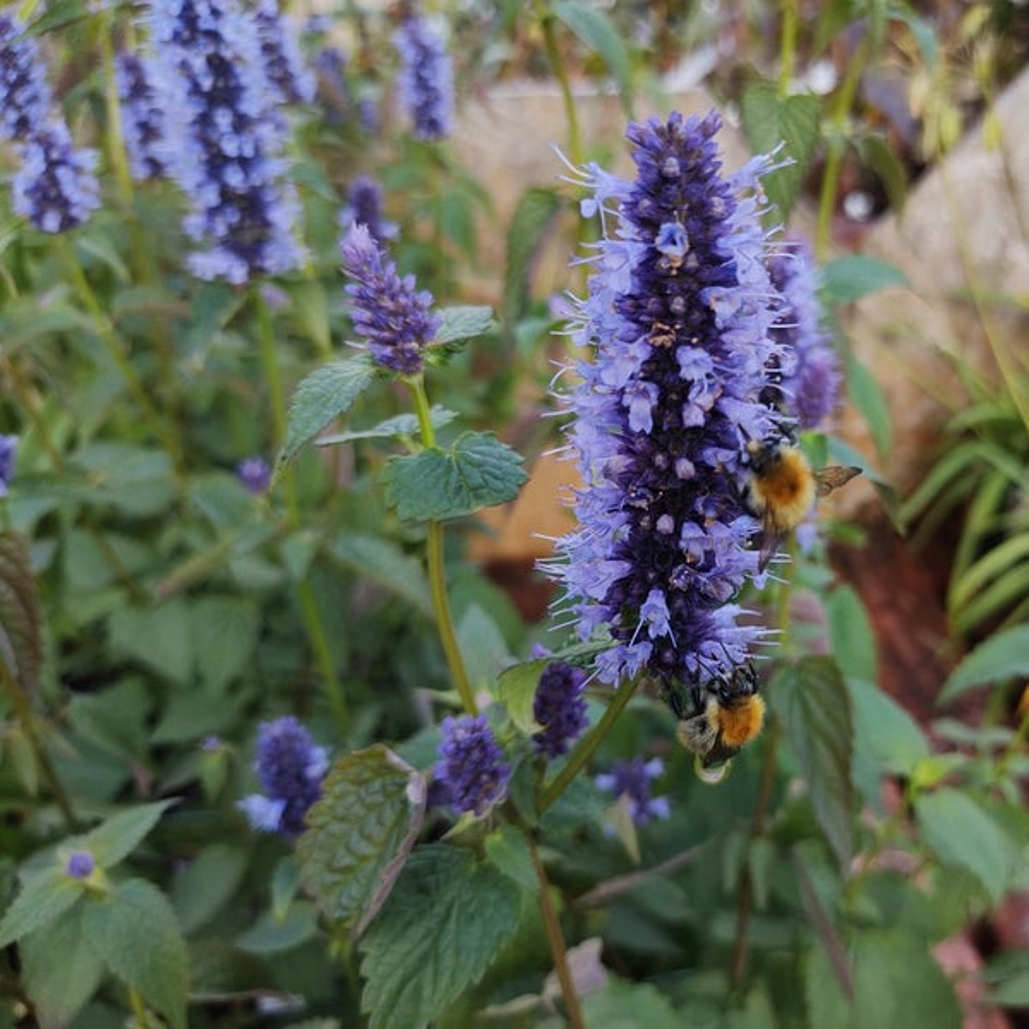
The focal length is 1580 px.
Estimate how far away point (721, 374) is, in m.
0.181
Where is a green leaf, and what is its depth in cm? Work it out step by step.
Position in the image: (822, 743)
Edge pixels: (805, 657), (846, 866)
Span in pixels = √((846 − 805)² + (866 − 657)²) = 213 px
Actual span ≈ 3.3 cm
Distance from the camera = focal length × actual span / span in pixels = 1580 × 3.3 / 213 = 24.5 cm
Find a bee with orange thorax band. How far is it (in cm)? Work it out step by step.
Position in the image: (786, 489)
Edge pixels: (758, 568), (803, 451)
Span in pixels = √((803 − 758)² + (568 − 451)²) = 125 px
Actual span ≈ 1.5 cm
Distance from the camera = focal length × actual span / span in pixels = 1580 × 1.5 / 125 = 19.0 cm
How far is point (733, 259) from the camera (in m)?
0.178
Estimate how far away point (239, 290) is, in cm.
29.6
